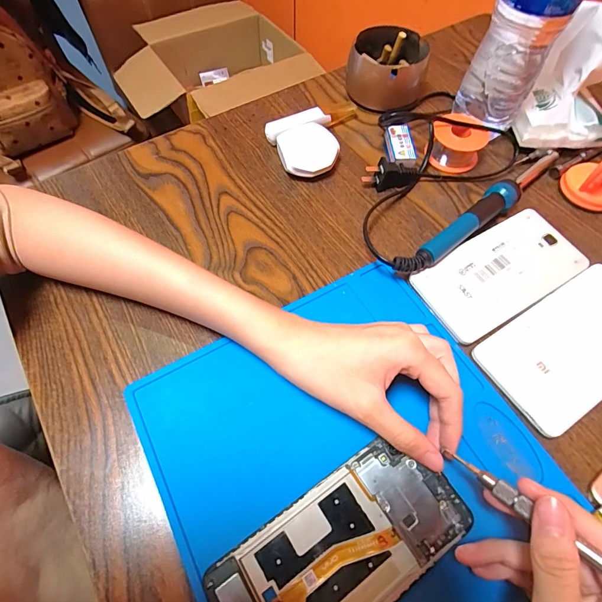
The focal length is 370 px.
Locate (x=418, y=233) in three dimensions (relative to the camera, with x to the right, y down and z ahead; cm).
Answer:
(10.7, -6.2, 33.4)

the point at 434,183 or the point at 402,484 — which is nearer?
the point at 402,484

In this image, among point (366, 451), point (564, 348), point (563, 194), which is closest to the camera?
point (366, 451)

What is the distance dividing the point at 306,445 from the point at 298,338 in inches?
2.96

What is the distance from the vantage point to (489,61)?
334 mm

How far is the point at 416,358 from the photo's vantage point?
214 millimetres

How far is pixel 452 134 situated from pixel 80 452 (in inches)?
16.34

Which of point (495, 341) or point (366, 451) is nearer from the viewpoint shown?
point (366, 451)

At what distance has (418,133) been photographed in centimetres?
41.0

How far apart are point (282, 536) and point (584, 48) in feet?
1.62

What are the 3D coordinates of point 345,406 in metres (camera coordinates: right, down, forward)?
(0.027, 0.064, 0.220)

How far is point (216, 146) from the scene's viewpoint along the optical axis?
1.269 ft

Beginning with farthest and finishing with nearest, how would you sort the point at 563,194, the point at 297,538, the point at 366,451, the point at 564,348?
the point at 563,194
the point at 564,348
the point at 366,451
the point at 297,538

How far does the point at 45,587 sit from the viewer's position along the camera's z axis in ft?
0.88

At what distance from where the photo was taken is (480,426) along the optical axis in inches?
9.84

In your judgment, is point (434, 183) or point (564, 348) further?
point (434, 183)

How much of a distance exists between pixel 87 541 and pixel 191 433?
8.1 centimetres

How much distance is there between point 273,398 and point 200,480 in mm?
70

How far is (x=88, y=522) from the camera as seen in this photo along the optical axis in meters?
0.22

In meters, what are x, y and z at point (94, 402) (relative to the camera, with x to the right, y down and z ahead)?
(-0.145, 0.072, 0.258)

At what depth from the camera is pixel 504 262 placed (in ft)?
1.00

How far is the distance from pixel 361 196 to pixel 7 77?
0.80 m

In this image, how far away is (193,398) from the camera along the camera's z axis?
0.26 m
